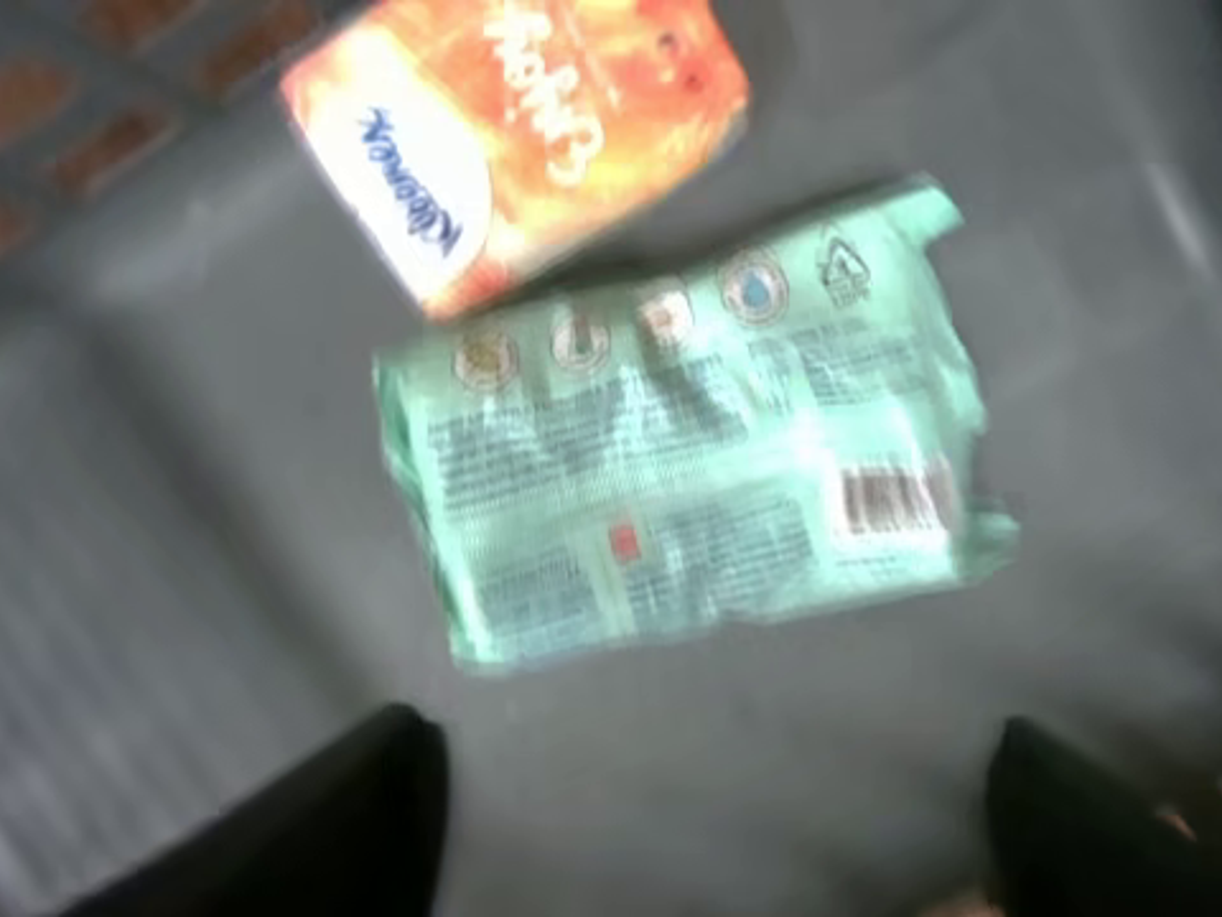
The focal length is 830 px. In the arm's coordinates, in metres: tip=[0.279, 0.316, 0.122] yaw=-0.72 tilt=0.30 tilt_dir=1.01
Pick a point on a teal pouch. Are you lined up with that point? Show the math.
Teal pouch: pixel (683, 441)
Spot straight below the gripper: (726, 561)
Error right in the image ~ -0.009 m
Error up in the image ~ 0.025 m
Image right, in the arm's axes = (cos(yaw), sin(yaw)) = (cos(-0.72), sin(-0.72)) = (0.752, -0.659)
Image up, in the arm's axes = (-sin(yaw), cos(yaw)) = (0.659, 0.752)
Move = error right * image right + error up * image up = -0.009 * (0.752, -0.659) + 0.025 * (0.659, 0.752) = (0.010, 0.025) m
Goal = tip + move = (0.279, 0.316) + (0.010, 0.025) = (0.289, 0.341) m
Length of the move = sqrt(0.010**2 + 0.025**2) = 0.027 m
Lined up (within 0.02 m)? 0.027 >= 0.02, so no
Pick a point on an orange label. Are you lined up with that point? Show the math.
Orange label: pixel (507, 118)
Spot straight below the gripper: (726, 561)
Error right in the image ~ -0.042 m
Error up in the image ~ 0.086 m
Image right, in the arm's axes = (cos(yaw), sin(yaw)) = (cos(-0.72), sin(-0.72)) = (0.752, -0.659)
Image up, in the arm's axes = (-sin(yaw), cos(yaw)) = (0.659, 0.752)
Move = error right * image right + error up * image up = -0.042 * (0.752, -0.659) + 0.086 * (0.659, 0.752) = (0.025, 0.092) m
Goal = tip + move = (0.279, 0.316) + (0.025, 0.092) = (0.304, 0.408) m
Length of the move = sqrt(0.025**2 + 0.092**2) = 0.095 m
Lined up (within 0.02 m)? 0.095 >= 0.02, so no
